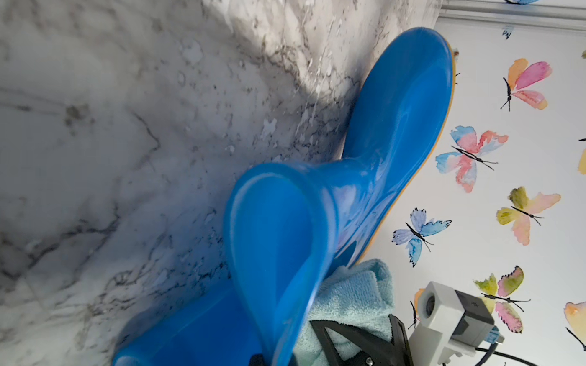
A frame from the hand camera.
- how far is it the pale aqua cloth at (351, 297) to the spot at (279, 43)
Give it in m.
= 0.201
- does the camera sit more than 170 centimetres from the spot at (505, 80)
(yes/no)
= no
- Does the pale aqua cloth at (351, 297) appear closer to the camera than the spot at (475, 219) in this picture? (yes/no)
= yes
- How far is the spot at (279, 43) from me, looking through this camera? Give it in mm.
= 147
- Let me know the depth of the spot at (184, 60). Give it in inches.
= 3.8
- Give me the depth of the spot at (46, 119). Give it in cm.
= 6.3
